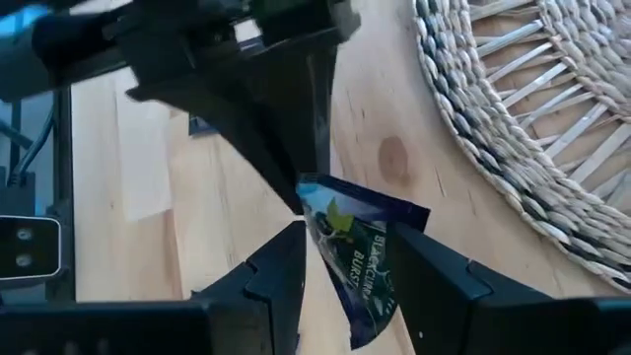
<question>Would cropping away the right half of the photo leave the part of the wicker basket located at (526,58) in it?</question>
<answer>no</answer>
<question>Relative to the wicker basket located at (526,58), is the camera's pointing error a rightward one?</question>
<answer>no</answer>
